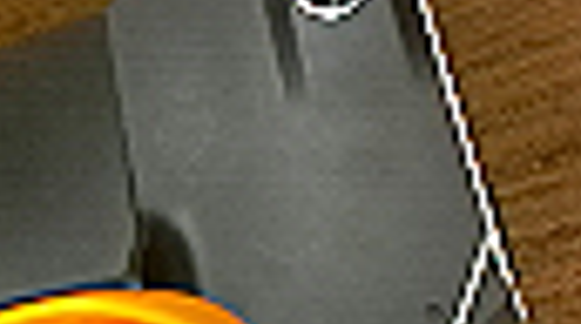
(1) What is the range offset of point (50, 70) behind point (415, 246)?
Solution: ~12.9 cm
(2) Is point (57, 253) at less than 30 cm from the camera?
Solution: no
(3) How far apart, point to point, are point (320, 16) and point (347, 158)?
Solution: ~10.3 cm
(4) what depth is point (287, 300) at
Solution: ~40.6 cm
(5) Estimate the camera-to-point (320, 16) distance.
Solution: ~43.9 cm
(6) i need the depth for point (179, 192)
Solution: ~43.5 cm
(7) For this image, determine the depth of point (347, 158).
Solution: ~42.0 cm
